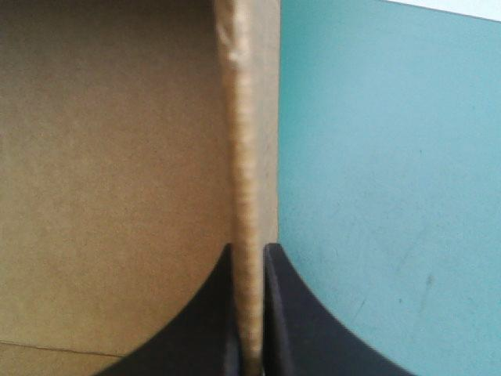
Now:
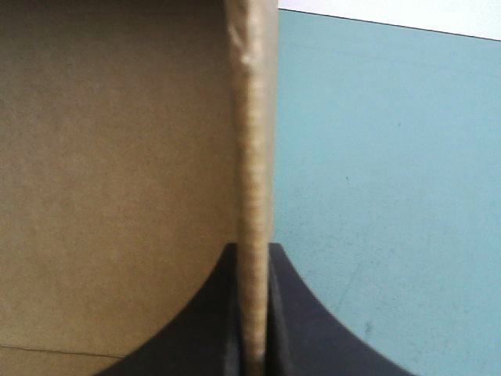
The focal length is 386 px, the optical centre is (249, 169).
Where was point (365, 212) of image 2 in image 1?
[435, 182]
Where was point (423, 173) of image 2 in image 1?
[494, 153]
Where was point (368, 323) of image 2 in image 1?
[430, 276]
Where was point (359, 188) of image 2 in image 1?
[432, 161]
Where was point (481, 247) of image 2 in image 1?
out of view
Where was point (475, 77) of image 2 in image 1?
out of view
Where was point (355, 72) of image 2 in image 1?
[437, 59]
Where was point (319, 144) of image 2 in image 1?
[397, 120]
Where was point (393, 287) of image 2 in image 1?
[456, 248]
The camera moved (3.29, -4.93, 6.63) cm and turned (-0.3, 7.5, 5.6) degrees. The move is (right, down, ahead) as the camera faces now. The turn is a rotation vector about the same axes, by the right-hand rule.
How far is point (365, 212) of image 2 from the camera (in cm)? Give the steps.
Same point in image 1: (435, 182)
Lens distortion: small
Without the rotation = (435, 182) rotated by (0.3, -7.5, -5.6) degrees = (376, 164)
Shift in y = 164 − 212 = -48 px
Pixels from centre = 164 − 169 = -5 px
Depth = (focal length × move down − pixels from centre × move ahead) / shift = (386 × (-4.93) − (-5) × 6.63) / (-48) = (-1902.98 − (-33.15)) / (-48) = -1869.83 / (-48) = 39.0 cm
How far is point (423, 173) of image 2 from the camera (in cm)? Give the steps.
Same point in image 1: (494, 153)
Lens distortion: small
Without the rotation = (494, 153) rotated by (0.3, -7.5, -5.6) degrees = (426, 132)
Shift in y = 132 − 173 = -41 px
Pixels from centre = 132 − 169 = -37 px
Depth = (focal length × move down − pixels from centre × move ahead) / shift = (386 × (-4.93) − (-37) × 6.63) / (-41) = (-1902.98 − (-245.31)) / (-41) = -1657.67 / (-41) = 40.4 cm
